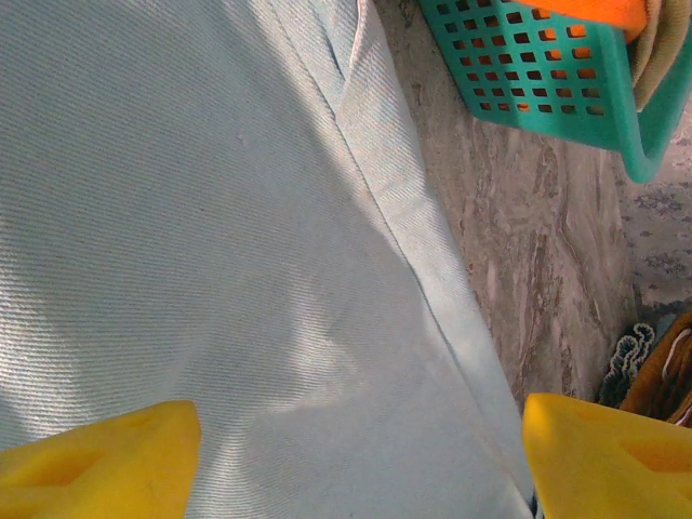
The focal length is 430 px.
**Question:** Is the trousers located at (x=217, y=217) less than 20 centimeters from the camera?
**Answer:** yes

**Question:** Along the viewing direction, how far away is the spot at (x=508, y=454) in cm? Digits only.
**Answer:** 36.7

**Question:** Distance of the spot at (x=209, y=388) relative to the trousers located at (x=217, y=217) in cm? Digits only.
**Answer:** 6.0

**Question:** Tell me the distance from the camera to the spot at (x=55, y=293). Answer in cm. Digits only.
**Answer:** 10.9

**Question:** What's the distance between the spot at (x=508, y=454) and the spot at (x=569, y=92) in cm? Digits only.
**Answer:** 30.0

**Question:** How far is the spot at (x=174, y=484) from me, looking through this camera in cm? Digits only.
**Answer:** 8.2

